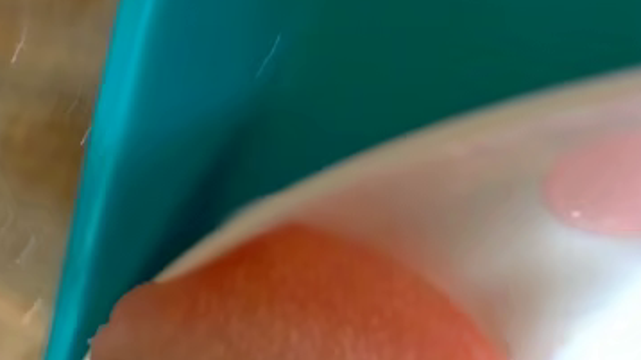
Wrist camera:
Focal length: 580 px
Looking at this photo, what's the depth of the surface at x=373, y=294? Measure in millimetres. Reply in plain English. Its depth is about 72 mm.
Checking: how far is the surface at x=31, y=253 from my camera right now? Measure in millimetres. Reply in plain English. 90 mm.
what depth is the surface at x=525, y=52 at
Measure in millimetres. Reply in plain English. Depth: 76 mm.
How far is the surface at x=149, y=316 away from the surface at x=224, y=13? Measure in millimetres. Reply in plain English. I'd say 37 mm.
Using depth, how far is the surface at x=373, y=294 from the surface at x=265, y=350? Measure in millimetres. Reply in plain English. ~15 mm
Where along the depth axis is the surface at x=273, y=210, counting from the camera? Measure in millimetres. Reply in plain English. 73 mm, roughly.
